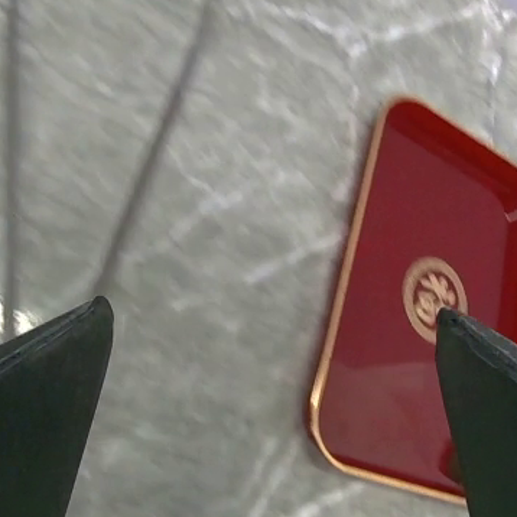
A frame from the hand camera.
(1) Looking at the gripper, is the red tray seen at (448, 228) off to its left or its right? Format: JSON
Solution: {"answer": "right"}
(2) How far is the red tray in front of your fingers, counting only the gripper's forward direction? Use centimeters. No need to be exact. Format: JSON
Solution: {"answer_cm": 18}
